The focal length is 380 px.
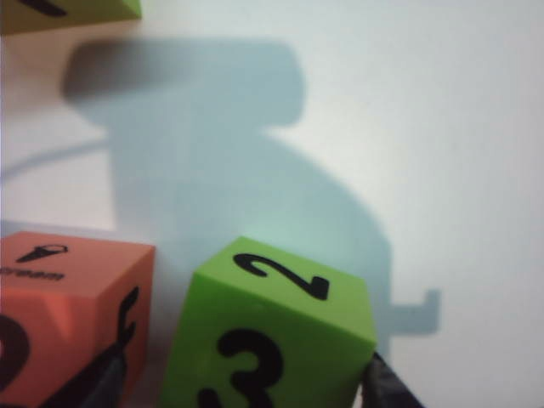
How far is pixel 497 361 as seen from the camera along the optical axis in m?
0.16

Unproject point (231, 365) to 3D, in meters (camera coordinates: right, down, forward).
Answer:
(-0.012, 0.040, 0.098)

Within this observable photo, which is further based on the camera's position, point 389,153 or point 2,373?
point 389,153

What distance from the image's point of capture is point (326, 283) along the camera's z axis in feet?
0.41

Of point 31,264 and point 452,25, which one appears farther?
point 452,25

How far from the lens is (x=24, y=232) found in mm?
144

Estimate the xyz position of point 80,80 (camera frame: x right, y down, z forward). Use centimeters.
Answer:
(-7.1, -4.4, 13.8)

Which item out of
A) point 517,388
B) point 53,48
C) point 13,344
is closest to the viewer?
point 13,344

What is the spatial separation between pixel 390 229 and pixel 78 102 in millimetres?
124

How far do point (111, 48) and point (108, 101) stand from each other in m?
0.02

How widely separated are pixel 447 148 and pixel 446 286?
0.05 meters

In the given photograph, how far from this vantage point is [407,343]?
0.517ft

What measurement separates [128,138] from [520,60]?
0.14m

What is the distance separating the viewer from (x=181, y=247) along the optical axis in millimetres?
149

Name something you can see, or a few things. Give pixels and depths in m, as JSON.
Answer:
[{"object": "lime-green block", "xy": [268, 341], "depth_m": 0.096}, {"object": "orange block", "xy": [64, 319], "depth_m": 0.094}]

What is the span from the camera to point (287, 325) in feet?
0.31

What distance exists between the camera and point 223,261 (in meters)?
0.11

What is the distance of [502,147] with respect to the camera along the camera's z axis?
0.14 metres
